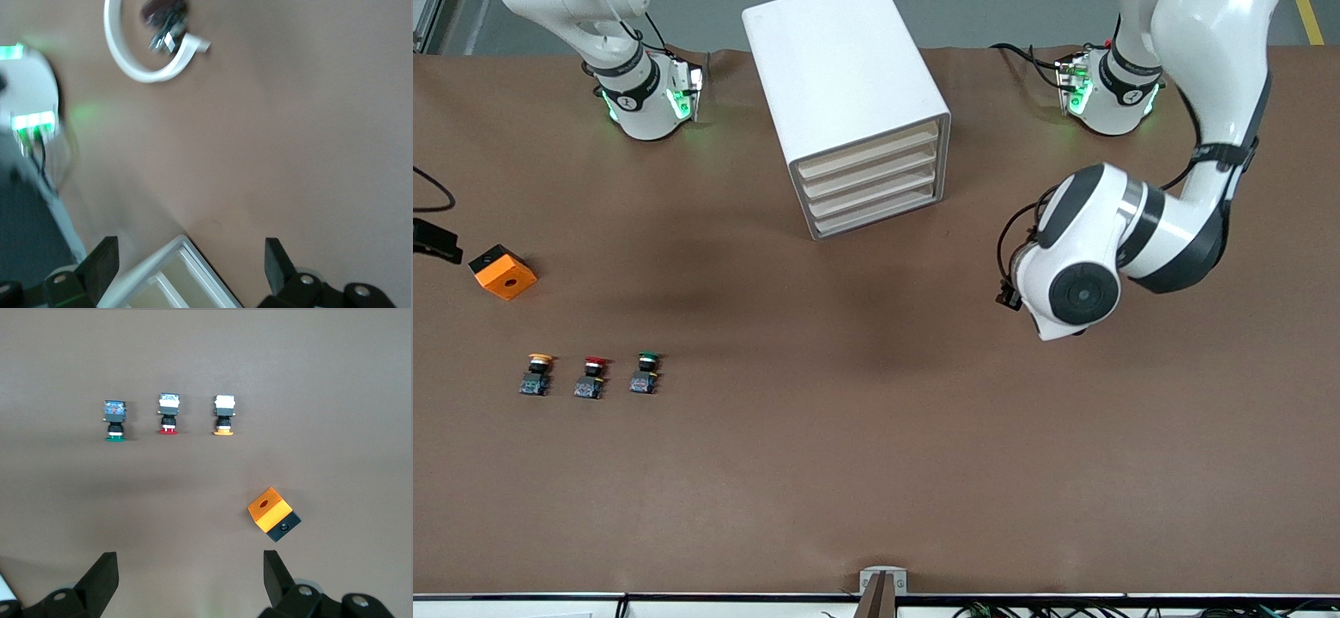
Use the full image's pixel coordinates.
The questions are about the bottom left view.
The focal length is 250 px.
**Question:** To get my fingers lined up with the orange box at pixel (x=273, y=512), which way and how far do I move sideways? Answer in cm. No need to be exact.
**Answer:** About 15 centimetres right, I think.

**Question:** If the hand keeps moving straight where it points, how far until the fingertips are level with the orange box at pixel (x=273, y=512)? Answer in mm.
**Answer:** Something like 317 millimetres.

